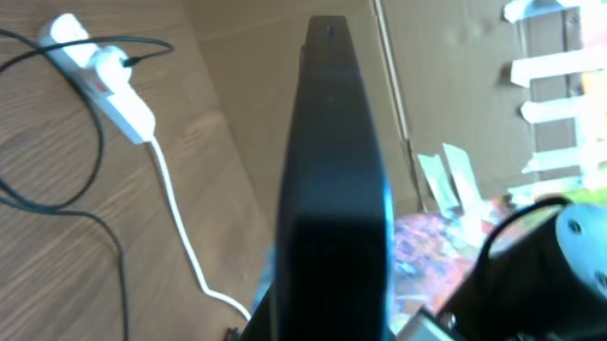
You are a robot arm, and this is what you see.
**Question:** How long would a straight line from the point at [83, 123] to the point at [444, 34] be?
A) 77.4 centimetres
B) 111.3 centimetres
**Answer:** A) 77.4 centimetres

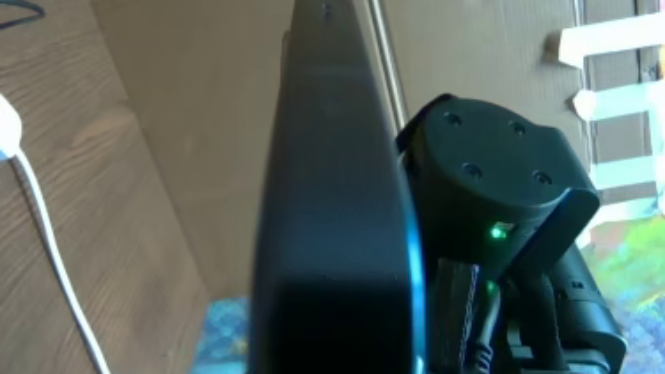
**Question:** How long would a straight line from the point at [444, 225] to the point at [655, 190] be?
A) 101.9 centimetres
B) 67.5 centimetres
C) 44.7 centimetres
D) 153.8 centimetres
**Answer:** A) 101.9 centimetres

